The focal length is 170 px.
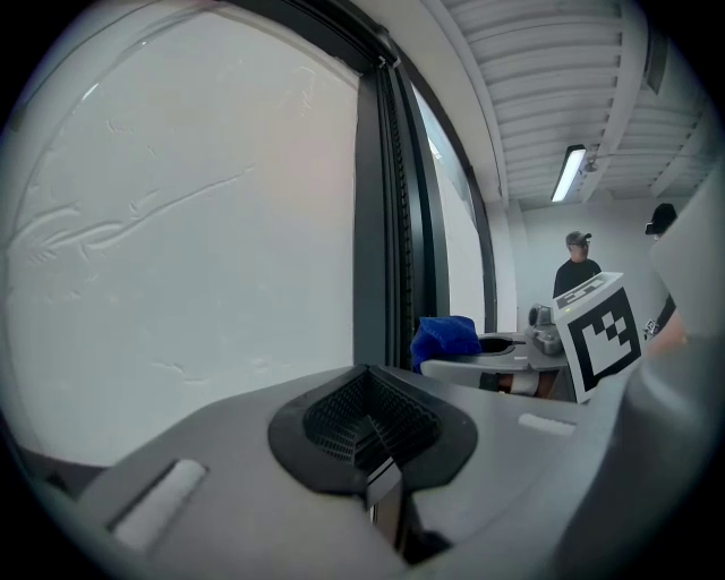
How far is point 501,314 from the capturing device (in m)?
1.934

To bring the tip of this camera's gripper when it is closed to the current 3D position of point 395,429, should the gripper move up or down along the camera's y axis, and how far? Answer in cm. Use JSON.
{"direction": "down", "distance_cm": 2.2}

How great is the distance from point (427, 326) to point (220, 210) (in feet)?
0.699

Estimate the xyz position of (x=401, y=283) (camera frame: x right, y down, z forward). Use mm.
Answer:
(41, -3, 194)

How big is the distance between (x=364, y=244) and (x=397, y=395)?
0.186 meters

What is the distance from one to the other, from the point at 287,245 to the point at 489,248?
229.0 cm

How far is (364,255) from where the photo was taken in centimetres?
22.3

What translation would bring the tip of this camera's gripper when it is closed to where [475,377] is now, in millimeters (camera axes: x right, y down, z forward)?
(78, 19, 2)

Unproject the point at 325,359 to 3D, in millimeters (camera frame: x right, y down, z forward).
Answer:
(-48, 88, 193)

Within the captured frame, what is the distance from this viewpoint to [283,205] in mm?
166

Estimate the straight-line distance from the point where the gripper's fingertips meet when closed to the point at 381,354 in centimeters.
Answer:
9.0

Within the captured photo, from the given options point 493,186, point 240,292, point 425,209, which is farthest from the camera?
point 493,186

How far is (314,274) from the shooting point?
0.191 m

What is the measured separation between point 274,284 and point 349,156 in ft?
0.782

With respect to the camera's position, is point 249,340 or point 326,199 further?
point 326,199

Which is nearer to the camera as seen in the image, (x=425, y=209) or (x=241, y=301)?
(x=241, y=301)

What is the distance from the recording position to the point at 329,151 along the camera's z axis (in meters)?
0.213

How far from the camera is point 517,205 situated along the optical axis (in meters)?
2.201

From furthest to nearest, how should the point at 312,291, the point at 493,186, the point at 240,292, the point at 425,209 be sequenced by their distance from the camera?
the point at 493,186
the point at 425,209
the point at 312,291
the point at 240,292

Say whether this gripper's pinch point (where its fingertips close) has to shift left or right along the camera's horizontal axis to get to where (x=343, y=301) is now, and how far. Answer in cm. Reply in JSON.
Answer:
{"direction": "left", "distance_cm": 3.6}

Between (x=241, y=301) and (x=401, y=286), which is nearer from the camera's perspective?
(x=241, y=301)

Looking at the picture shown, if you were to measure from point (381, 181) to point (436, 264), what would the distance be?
0.135m

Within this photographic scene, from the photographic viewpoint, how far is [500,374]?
0.101m

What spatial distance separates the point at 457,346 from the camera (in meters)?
0.138

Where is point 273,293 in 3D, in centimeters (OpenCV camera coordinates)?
(-9.0, 0.8, 15.6)

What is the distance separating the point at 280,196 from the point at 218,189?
6.4 centimetres

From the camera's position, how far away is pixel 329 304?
0.204 metres
